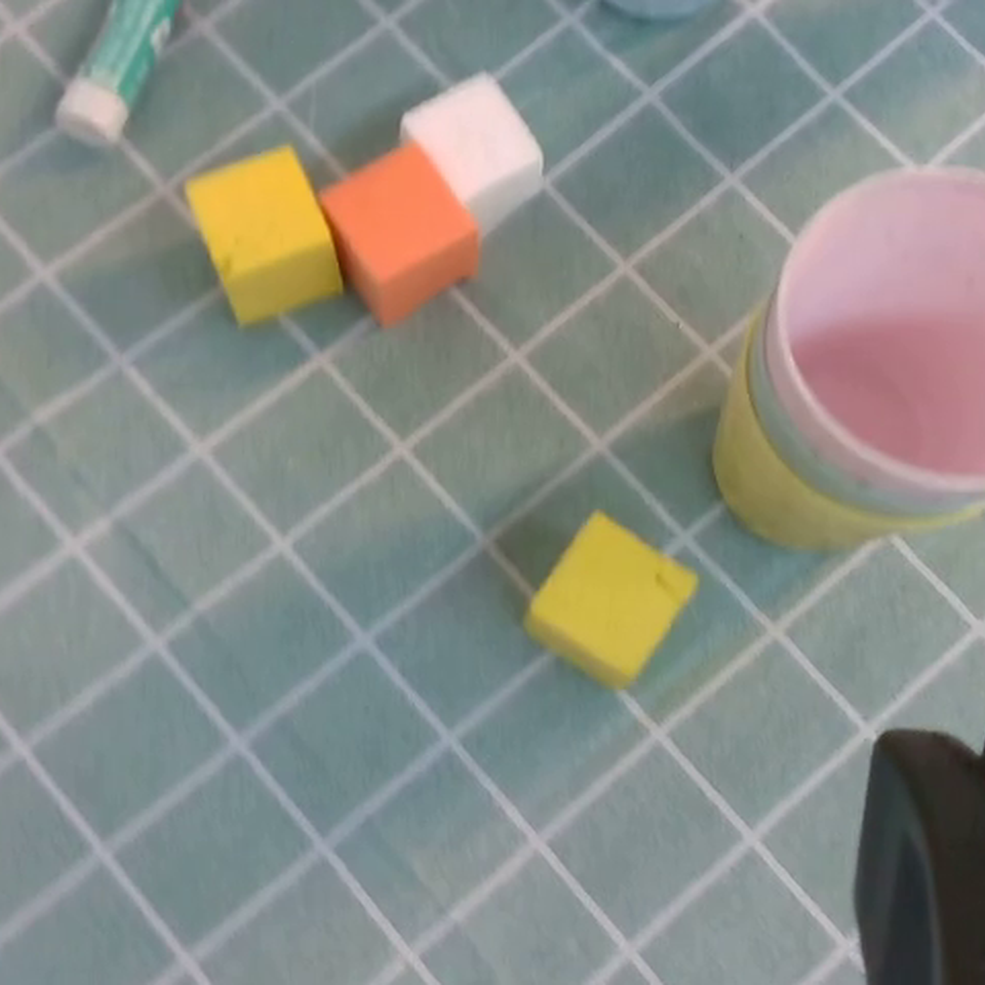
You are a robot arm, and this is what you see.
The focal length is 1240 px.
Query: Width of the orange block at column 407, row 237 please. [centimeters]
Result: 3.9 centimetres
Query: Width of the white block at column 470, row 128 please. [centimeters]
Result: 4.1 centimetres
Query: Work out how far the pink cup at column 944, row 360 is from the white block at column 470, row 128. [centimeters]
Result: 15.6 centimetres
Query: Estimate the distance between the camera and the orange block at column 407, row 237. [centimeters]
Result: 36.5 centimetres
